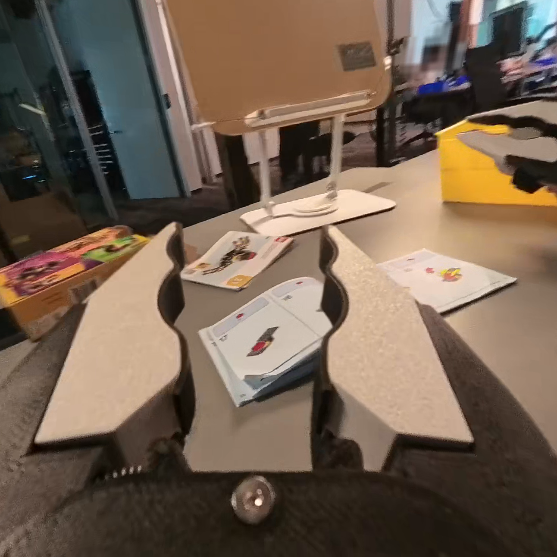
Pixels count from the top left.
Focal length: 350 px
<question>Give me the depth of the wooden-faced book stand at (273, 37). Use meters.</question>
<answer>approximately 0.471 meters</answer>
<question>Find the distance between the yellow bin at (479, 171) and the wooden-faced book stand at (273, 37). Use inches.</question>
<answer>approximately 13.5 inches</answer>
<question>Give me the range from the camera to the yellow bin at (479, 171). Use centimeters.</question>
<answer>approximately 49.2 centimeters</answer>
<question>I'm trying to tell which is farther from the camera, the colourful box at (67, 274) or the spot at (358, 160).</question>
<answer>the spot at (358, 160)</answer>
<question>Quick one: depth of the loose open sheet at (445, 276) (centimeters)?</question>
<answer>approximately 34.2 centimeters</answer>
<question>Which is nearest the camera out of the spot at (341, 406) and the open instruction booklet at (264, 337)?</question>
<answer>the spot at (341, 406)</answer>
